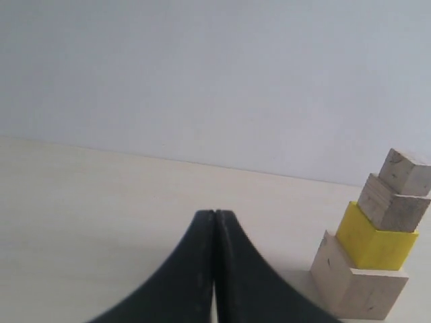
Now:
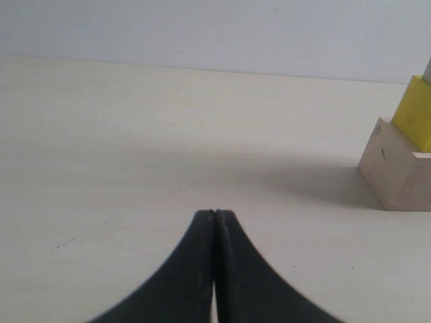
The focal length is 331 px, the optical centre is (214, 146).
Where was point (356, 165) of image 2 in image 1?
[309, 269]
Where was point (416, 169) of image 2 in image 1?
[353, 282]
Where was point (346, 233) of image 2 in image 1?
out of view
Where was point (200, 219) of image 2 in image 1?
on the gripper
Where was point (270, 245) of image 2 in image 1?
out of view
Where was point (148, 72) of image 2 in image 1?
[131, 161]
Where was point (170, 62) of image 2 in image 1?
[152, 153]
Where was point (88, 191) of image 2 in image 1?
[64, 287]
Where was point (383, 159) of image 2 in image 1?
[329, 269]
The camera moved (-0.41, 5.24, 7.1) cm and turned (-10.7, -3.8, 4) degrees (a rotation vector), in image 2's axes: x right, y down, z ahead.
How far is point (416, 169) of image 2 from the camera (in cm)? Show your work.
Same point in image 1: (353, 282)
Lens distortion: small
With the camera's turn undone = (353, 282) rotated by (10.7, 3.8, -4) degrees = (378, 207)
Shift in x = 378 - 416 = -38 px
Pixels from centre = 378 - 214 = 164 px
Depth = (focal length * move right - pixels from centre * move ahead) / shift = (331 * (-0.41) - 164 * 7.1) / (-38) = (-135.71 - 1164.4) / (-38) = -1300.11 / (-38) = 34.2 cm
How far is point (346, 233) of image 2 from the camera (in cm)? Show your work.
Same point in image 1: out of view, so can't triangulate
Estimated depth ≈ 35.1 cm
